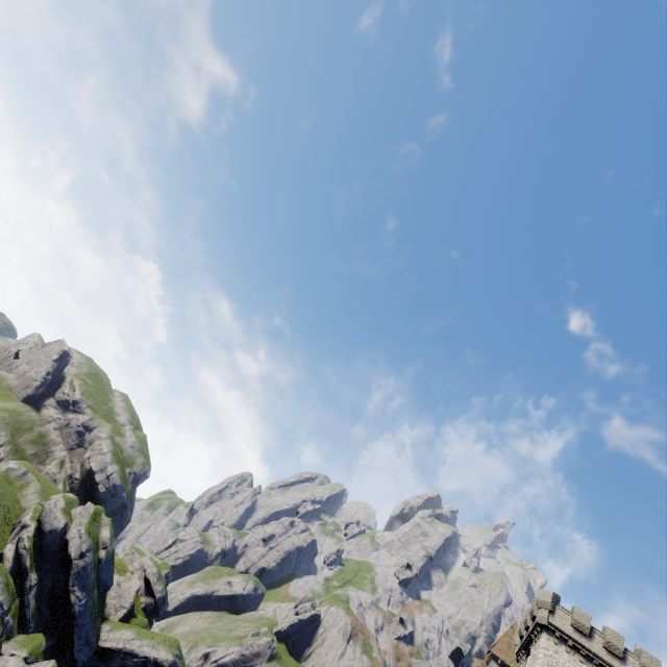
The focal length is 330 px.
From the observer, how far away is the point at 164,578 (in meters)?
53.6

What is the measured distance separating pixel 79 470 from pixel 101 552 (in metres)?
27.4

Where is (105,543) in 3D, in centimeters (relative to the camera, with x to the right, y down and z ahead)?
(-3011, 2777, 4409)

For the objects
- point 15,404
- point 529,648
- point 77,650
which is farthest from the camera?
point 15,404

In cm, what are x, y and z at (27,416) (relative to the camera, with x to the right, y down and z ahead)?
(-5629, 1525, 6138)

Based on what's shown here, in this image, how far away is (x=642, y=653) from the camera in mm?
29547

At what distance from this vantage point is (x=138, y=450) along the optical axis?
7338 cm

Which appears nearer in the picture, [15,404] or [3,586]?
[3,586]

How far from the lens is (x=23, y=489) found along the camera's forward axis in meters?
49.8

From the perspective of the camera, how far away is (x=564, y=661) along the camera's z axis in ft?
98.7

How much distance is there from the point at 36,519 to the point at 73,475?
24.7 metres

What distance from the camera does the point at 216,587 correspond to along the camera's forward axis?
77250 mm

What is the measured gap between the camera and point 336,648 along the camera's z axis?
71938 mm

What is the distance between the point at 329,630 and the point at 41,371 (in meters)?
82.9

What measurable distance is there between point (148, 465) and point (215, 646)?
37.1 meters

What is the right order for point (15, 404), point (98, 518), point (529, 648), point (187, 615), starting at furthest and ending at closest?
point (187, 615)
point (15, 404)
point (98, 518)
point (529, 648)

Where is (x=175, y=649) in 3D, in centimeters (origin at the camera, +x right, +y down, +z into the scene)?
(-2058, 4123, 4347)

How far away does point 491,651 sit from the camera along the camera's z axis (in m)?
40.1

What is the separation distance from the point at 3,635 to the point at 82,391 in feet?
147

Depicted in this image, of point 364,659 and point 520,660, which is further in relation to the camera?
point 364,659

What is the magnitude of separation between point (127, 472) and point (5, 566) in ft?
98.2

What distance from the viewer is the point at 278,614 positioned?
77938 millimetres
